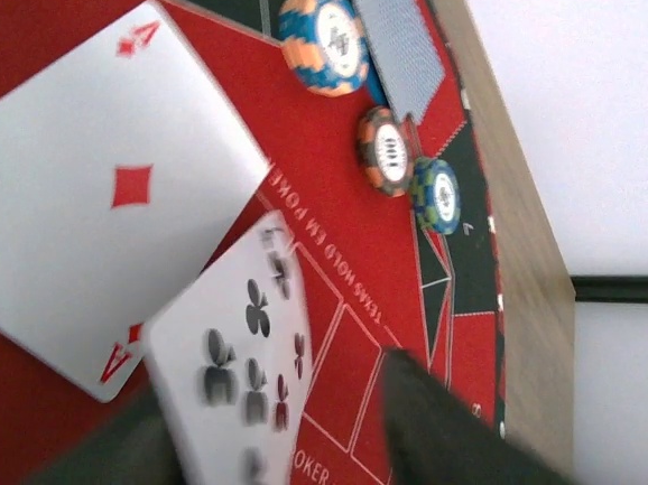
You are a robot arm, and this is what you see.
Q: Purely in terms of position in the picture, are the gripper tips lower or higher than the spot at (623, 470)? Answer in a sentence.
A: In the picture, the gripper tips appear higher than the spot at (623, 470).
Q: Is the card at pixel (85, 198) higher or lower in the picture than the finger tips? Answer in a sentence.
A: The card at pixel (85, 198) is higher in the picture.
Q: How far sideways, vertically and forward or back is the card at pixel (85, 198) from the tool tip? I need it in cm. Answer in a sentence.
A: In gripper coordinates, the offset from the fingertips to the card at pixel (85, 198) is 4.8 centimetres to the left, 3.3 centimetres up and 1.9 centimetres forward.
